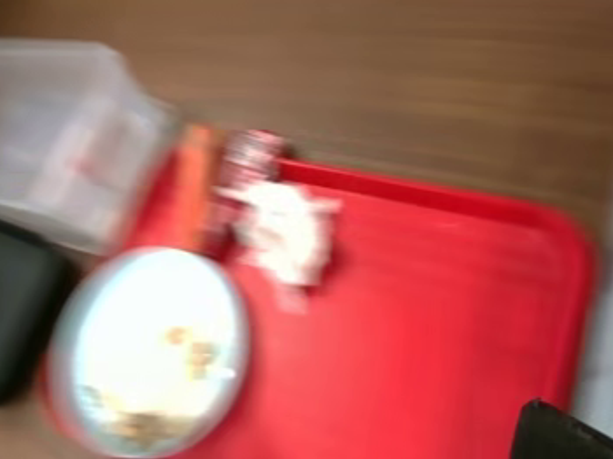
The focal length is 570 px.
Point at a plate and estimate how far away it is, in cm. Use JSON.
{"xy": [156, 305], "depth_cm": 53.2}
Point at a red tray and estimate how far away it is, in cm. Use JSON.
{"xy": [356, 447], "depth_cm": 41.4}
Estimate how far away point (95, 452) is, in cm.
50.6
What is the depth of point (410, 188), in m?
0.467
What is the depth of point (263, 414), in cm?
45.4
